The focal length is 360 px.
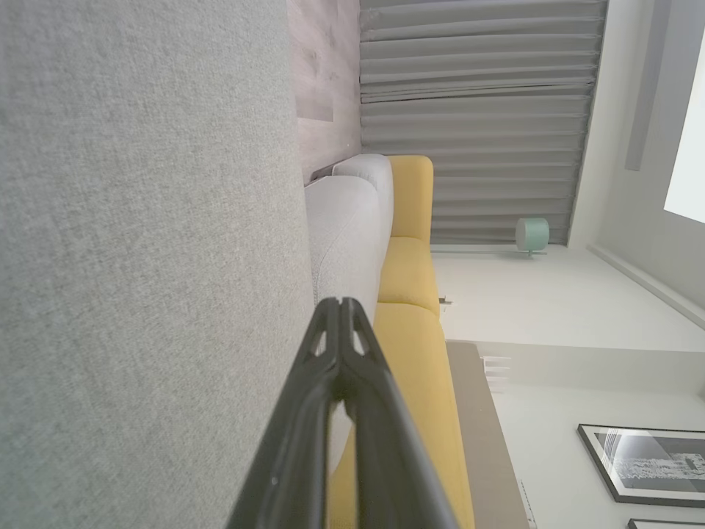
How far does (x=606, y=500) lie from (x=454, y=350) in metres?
0.855

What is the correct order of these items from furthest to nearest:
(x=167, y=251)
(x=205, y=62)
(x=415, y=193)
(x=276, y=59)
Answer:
(x=415, y=193)
(x=276, y=59)
(x=205, y=62)
(x=167, y=251)

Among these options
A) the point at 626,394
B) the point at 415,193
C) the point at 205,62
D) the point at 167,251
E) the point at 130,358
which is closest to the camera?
the point at 130,358

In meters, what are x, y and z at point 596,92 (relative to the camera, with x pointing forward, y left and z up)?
(3.048, -2.025, 1.431)

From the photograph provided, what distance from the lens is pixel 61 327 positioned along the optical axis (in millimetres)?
114

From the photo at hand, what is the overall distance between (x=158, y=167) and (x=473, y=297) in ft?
8.402

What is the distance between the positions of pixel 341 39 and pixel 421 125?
1.223 meters

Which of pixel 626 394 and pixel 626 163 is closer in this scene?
pixel 626 394

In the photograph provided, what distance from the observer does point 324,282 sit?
2.148ft

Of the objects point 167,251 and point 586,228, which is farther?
point 586,228

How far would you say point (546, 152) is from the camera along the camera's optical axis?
3304mm

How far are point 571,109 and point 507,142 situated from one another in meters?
0.560

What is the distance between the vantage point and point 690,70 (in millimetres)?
2399

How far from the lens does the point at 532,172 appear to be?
3381mm

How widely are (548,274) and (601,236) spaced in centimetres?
97.5

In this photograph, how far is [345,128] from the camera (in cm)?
263.5

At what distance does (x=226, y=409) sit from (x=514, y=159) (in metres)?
3.666

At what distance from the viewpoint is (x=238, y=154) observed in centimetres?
23.0

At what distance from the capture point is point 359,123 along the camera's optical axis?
327.8 cm

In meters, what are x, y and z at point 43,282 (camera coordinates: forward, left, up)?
(0.108, 0.099, -0.006)

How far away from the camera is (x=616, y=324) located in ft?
6.959

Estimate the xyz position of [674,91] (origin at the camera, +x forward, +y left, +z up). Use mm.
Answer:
(2551, -2264, 1219)

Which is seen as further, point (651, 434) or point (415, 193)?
point (415, 193)
